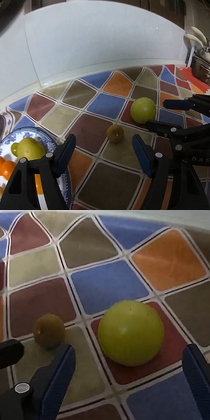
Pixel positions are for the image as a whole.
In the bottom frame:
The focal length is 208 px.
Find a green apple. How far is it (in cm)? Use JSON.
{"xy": [131, 333], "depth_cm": 13.7}
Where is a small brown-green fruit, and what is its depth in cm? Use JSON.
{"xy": [49, 330], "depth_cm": 15.5}
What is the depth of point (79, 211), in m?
0.263
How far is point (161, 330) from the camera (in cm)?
14.4
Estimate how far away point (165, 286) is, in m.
0.222
